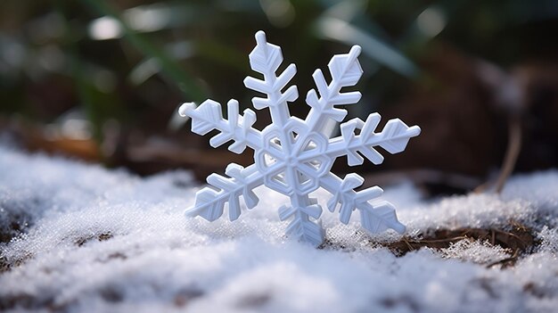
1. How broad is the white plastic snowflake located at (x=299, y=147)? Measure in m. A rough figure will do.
0.08 m
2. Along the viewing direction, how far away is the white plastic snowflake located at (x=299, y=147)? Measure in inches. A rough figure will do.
12 in
